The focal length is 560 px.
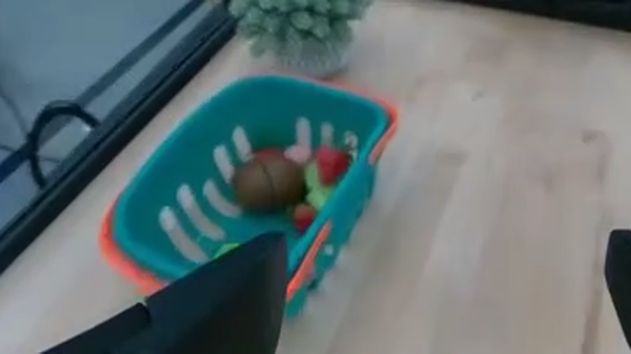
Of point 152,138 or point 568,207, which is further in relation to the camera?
point 152,138

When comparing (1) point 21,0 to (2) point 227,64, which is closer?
(2) point 227,64

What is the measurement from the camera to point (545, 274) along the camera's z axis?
1.494ft

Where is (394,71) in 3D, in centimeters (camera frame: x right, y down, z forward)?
(9.7, -12.8, 66.8)

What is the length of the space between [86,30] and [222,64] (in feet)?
6.331

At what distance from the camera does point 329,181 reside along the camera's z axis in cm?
49.5

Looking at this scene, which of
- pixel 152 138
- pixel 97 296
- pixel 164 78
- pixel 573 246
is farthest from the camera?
pixel 164 78

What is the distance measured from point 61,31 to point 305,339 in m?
2.325

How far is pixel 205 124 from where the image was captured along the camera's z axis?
0.506 metres

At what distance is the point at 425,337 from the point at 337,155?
168 mm

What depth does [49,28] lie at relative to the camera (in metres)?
2.446

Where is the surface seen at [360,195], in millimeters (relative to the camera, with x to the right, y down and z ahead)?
(39, 15, 468)

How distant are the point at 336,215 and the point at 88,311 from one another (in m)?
0.230

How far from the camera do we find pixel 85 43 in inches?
92.15

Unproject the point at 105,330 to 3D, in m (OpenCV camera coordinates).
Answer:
(-0.025, 0.019, 0.072)

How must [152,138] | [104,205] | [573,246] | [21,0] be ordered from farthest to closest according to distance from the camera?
[21,0] → [152,138] → [104,205] → [573,246]

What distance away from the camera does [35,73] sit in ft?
7.328

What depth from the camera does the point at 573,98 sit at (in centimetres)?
59.7

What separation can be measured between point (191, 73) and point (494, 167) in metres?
0.384

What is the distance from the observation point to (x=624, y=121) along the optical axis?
0.563 meters

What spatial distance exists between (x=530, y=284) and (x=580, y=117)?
22.6 centimetres

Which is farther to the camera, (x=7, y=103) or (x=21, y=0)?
(x=21, y=0)

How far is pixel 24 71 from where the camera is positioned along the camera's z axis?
2.249 meters
